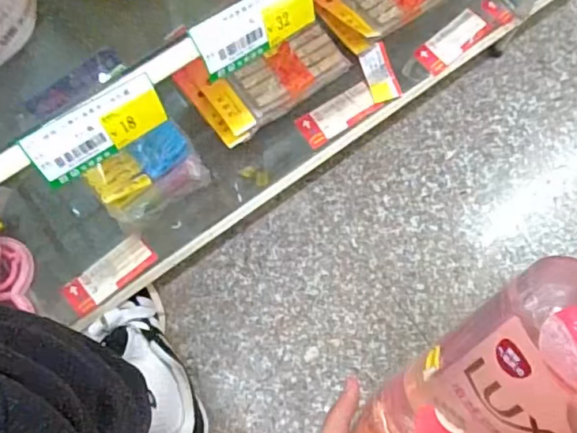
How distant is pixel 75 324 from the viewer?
61.3cm

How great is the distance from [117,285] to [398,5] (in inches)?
18.44

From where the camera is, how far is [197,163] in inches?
24.25

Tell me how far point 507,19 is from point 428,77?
0.427 feet

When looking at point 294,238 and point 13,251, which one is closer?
point 13,251

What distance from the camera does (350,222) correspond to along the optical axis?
29.36 inches

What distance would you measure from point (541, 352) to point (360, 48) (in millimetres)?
520

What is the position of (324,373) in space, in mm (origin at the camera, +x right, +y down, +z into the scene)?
(44, 193, 694)

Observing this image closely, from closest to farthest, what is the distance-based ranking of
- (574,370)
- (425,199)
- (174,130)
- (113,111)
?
1. (574,370)
2. (113,111)
3. (174,130)
4. (425,199)

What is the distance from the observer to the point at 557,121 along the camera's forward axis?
0.778 metres

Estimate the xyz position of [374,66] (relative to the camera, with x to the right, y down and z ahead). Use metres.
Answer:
(0.105, -0.183, 0.691)

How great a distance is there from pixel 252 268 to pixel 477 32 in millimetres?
409

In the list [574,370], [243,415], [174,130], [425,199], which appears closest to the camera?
[574,370]

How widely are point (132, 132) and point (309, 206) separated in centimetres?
43.3

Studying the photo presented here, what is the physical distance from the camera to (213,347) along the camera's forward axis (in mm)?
705

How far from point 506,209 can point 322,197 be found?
0.245m

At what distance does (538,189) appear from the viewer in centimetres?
75.5

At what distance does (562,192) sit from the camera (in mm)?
753

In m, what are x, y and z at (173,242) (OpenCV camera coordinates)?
(-0.132, 0.029, 0.648)

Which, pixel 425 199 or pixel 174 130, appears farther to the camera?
pixel 425 199

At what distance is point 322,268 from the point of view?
729 millimetres

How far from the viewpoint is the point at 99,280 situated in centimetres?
62.5
